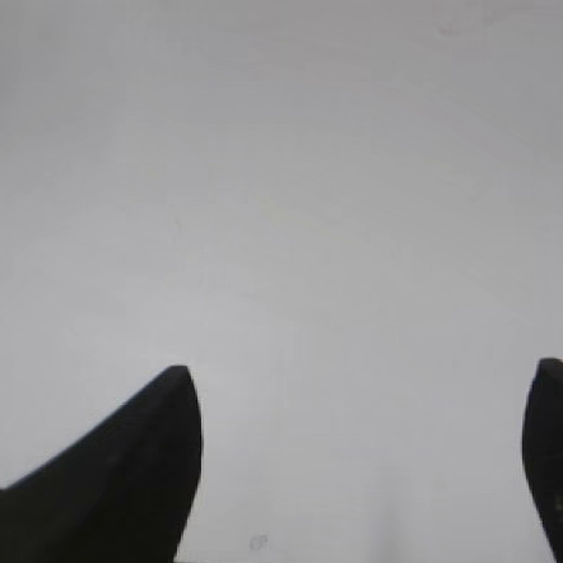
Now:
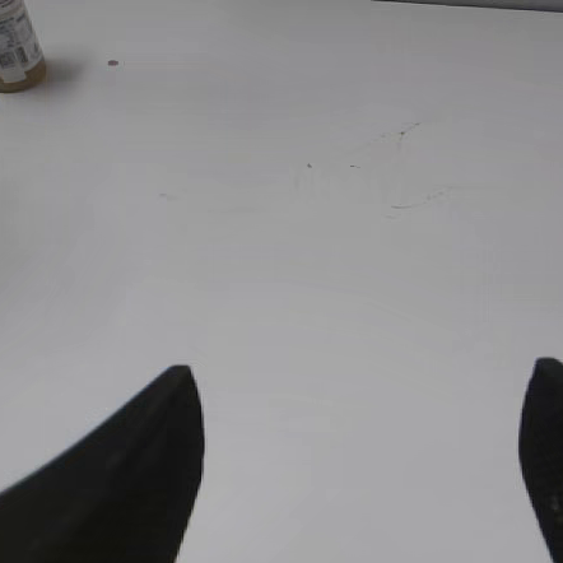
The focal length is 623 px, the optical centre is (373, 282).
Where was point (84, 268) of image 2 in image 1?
[72, 90]
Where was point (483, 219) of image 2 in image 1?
[549, 50]
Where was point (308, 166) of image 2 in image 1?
out of view
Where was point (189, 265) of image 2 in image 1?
[194, 93]
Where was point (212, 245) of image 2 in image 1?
[221, 68]
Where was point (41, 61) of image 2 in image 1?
out of view
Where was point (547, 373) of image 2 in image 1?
on the gripper
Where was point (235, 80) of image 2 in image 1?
out of view
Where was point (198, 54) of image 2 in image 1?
out of view
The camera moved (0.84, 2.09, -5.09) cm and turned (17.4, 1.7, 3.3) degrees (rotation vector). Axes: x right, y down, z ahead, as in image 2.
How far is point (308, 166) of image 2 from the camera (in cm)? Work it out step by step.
Match in image 1: out of view, so can't triangulate
Estimated depth ≈ 47.3 cm
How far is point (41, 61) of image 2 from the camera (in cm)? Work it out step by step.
Match in image 1: out of view, so can't triangulate
Estimated depth ≈ 51.6 cm
